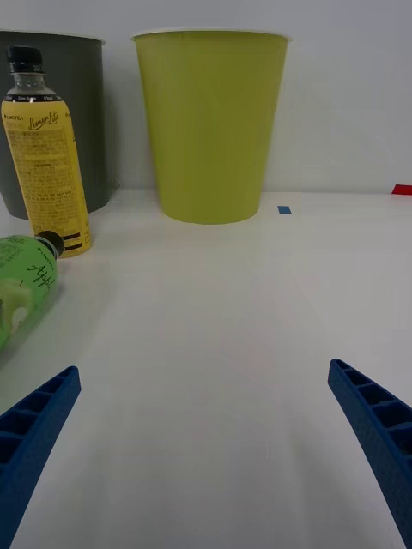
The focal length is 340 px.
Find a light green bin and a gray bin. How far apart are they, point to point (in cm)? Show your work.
Light green bin: pixel (211, 129), depth: about 41.2 cm
Gray bin: pixel (89, 120), depth: about 46.5 cm
Gap in the image plane: about 17.3 cm
Depth gap = 46.5 - 41.2 = 5.3 cm
Distance = sqrt(gap in the image plane^2 + depth gap^2) = sqrt(17.3^2 + 5.3^2) = 18.1 cm
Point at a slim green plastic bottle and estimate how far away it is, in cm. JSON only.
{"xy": [22, 280], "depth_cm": 26.0}
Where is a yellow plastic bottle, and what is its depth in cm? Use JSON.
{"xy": [44, 146], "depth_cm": 32.8}
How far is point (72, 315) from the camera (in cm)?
29.9
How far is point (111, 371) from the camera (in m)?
0.243
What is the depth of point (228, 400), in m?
0.222
